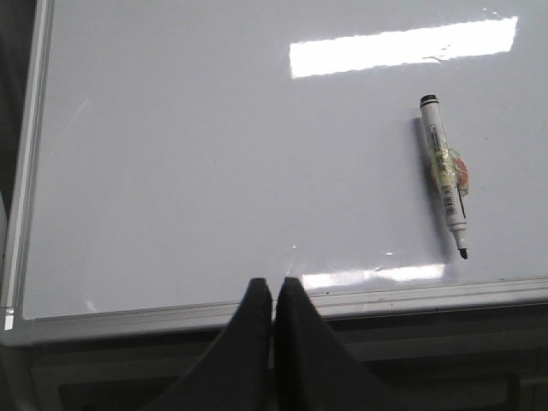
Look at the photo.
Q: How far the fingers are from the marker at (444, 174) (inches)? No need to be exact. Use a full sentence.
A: The straight-line distance between the gripper tips and the marker at (444, 174) is 10 inches.
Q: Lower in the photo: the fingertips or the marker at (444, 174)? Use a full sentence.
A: In the photo, the fingertips appear lower than the marker at (444, 174).
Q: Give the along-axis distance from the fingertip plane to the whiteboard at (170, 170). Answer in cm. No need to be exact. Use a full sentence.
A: Along the gripper's pointing direction, the whiteboard at (170, 170) lies ahead of the fingertips by 26 centimeters.
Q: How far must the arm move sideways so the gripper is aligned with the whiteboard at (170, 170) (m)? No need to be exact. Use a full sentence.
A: To line the gripper up with the whiteboard at (170, 170), it needs to move 0.09 meters to the left.
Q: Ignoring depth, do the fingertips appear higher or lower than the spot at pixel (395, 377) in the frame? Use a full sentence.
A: In the frame, the fingertips appear higher than the spot at pixel (395, 377).
